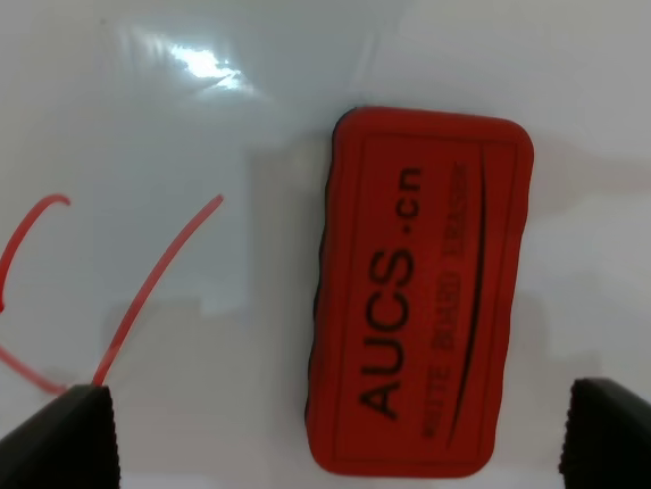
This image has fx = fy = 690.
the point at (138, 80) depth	0.202 m.
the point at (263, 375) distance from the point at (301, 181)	0.063 m.
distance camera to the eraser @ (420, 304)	0.202 m.
